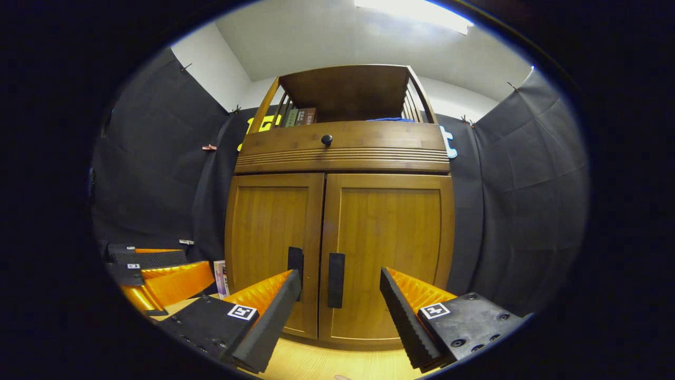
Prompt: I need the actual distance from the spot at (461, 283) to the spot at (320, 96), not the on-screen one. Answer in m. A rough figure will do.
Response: About 1.48 metres, straight-line.

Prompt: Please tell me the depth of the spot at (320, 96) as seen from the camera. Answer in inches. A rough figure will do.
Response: Somewhere near 28 inches.

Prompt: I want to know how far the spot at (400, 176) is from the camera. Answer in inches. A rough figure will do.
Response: The spot at (400, 176) sits about 13 inches away.

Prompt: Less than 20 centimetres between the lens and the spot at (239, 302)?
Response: Yep

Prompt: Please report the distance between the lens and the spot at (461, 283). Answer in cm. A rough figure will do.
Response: Roughly 72 centimetres.

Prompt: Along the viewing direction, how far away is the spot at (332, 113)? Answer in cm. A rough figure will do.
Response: About 83 centimetres.

